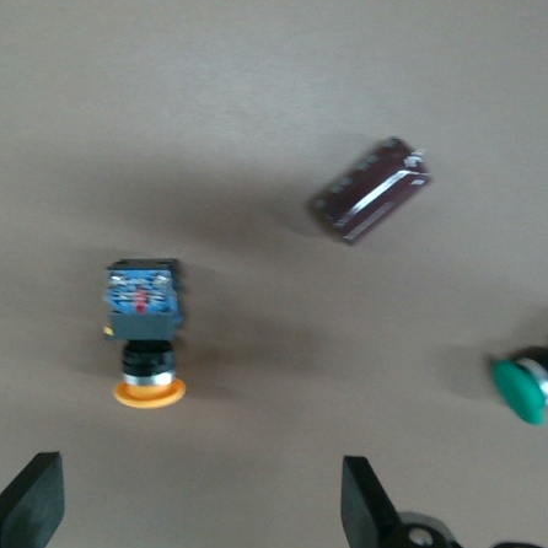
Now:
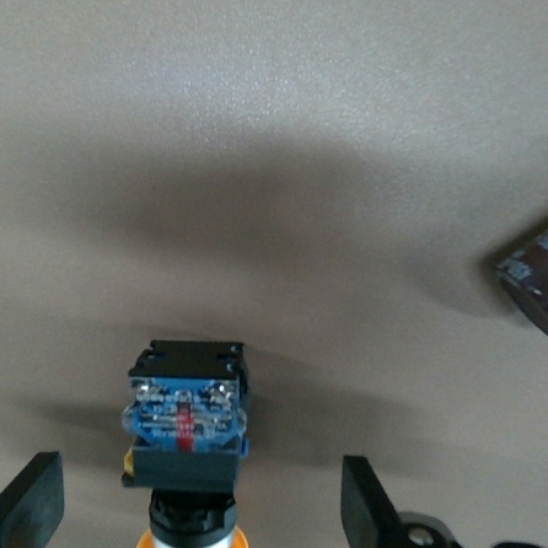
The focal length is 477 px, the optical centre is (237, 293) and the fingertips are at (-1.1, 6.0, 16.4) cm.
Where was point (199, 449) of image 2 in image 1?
[149, 313]
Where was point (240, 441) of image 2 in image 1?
[174, 310]
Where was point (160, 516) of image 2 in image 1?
[127, 359]
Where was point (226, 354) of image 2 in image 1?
[165, 262]
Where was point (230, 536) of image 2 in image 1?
[171, 373]
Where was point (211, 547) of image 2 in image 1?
[159, 375]
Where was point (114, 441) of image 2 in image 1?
[100, 326]
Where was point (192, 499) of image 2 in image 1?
[146, 346]
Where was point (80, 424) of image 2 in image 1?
[73, 316]
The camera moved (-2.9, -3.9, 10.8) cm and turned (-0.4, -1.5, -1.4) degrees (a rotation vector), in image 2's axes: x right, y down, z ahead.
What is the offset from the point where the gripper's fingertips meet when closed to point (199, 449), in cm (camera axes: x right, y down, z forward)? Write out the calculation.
Match in image 1: (149, 313)
Lens distortion: small
Without the rotation = (149, 313) rotated by (0.4, 1.5, 1.4) degrees = (161, 308)
Parallax in y = 308 - 449 = -141 px
Pixels from centre = 308 - 293 = 15 px
Depth = (focal length × move down - pixels from centre × move ahead) / parallax = (477 × (-3.9) - 15 × 10.8) / (-141) = (-1860.3 - 162) / (-141) = -2022.3 / (-141) = 14.3 cm
Right of the camera = (x - centre x) × depth / focal length = (199 - 237) × 14.3 / 477 = -1.1 cm
Down from the camera = (y - centre y) × depth / focal length = (449 - 293) × 14.3 / 477 = 4.7 cm
Offset = (right, down, depth) - fingertips = (-1.1, 4.7, 14.3) - (-1.1, 6.0, 16.4) = (0.0, -1.3, -2.1) cm
Is that point where the fingertips would close? maybe
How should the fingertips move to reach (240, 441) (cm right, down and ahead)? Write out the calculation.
Match in image 1: (174, 310)
Lens distortion: small
Without the rotation = (174, 310) rotated by (0.4, 1.5, 1.4) degrees = (186, 305)
Parallax in y = 305 - 441 = -136 px
Pixels from centre = 305 - 293 = 12 px
Depth = (focal length × move down - pixels from centre × move ahead) / parallax = (477 × (-3.9) - 12 × 10.8) / (-136) = (-1860.3 - 129.6) / (-136) = -1989.9 / (-136) = 14.6 cm
Right of the camera = (x - centre x) × depth / focal length = (240 - 237) × 14.6 / 477 = 0.1 cm
Down from the camera = (y - centre y) × depth / focal length = (441 - 293) × 14.6 / 477 = 4.5 cm
Offset = (right, down, depth) - fingertips = (0.1, 4.5, 14.6) - (-1.1, 6.0, 16.4) = (1.2, -1.5, -1.8) cm
Is that point where the fingertips would close? maybe
